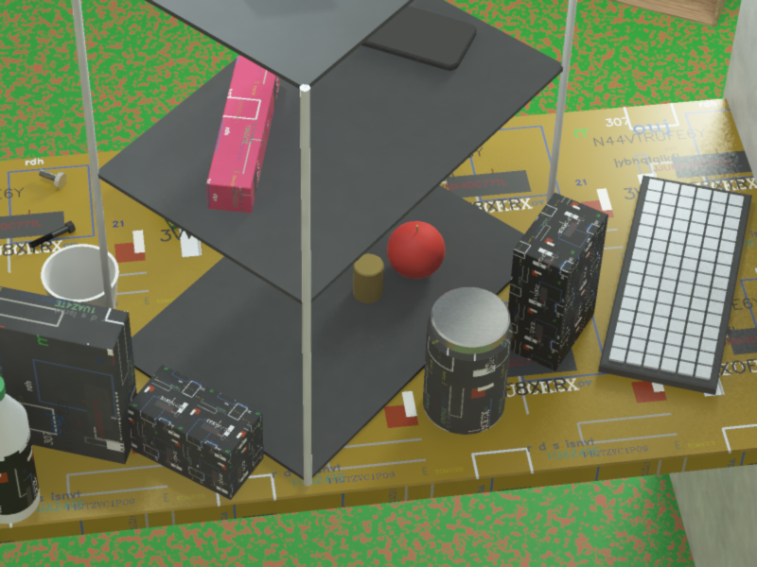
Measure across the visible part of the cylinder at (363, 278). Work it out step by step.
True span ≈ 3.3 cm
Edges: (353, 278), (382, 278)
Span in pixels = 382 − 353 = 29 px
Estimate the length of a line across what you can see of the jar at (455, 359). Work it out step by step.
True span ≈ 8.8 cm
Edges: (424, 358), (509, 363)
Span in pixels = √((509 − 424)² + (363 − 358)²) = 85 px
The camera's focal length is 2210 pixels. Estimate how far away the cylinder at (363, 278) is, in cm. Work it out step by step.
Distance = focal length × true span / span in pixels = 2210 × 3.3 / 29 = 251.5 cm
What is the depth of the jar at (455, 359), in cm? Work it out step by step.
Distance = focal length × true span / span in pixels = 2210 × 8.8 / 85 = 228.8 cm
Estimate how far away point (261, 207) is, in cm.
218.1
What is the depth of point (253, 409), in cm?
228.1
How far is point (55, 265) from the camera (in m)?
2.402
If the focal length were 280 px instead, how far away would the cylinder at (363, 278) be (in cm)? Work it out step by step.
Distance = focal length × true span / span in pixels = 280 × 3.3 / 29 = 31.9 cm
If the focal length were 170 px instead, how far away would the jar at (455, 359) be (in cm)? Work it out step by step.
Distance = focal length × true span / span in pixels = 170 × 8.8 / 85 = 17.6 cm
